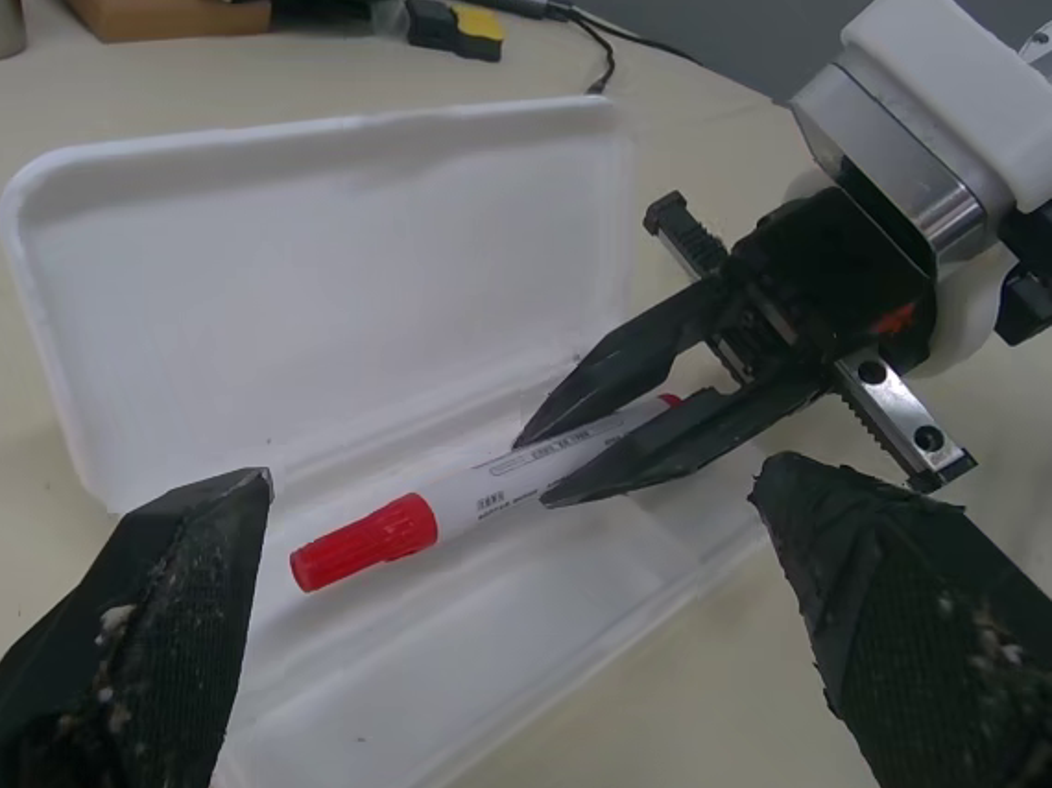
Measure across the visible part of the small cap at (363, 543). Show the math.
Physical span ≈ 3.8 cm
Endpoints: (293, 574), (432, 515)
Span in pixels = sqrt((432 - 293)^2 + (574 - 515)^2) = 151 px
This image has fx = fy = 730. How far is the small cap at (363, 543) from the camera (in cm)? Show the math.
Depth = focal length * physical span / span in pixels = 730 * 3.8 / 151 = 18.4 cm
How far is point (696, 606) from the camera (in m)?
0.214
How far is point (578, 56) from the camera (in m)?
0.603
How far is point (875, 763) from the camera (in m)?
0.076
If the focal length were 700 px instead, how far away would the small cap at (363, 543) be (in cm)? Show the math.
Depth = focal length * physical span / span in pixels = 700 * 3.8 / 151 = 17.6 cm
